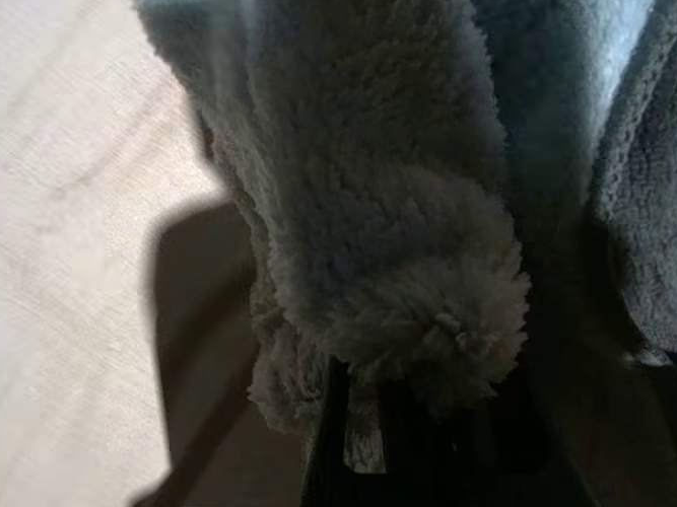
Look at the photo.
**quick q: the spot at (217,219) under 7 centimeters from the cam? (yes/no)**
No

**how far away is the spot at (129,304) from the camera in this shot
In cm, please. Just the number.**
15.8

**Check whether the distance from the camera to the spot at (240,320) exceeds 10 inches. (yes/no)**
No

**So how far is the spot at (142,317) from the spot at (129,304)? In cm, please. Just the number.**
0.4

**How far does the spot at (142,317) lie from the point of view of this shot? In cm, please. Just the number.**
15.9

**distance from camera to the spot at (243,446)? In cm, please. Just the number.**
16.6

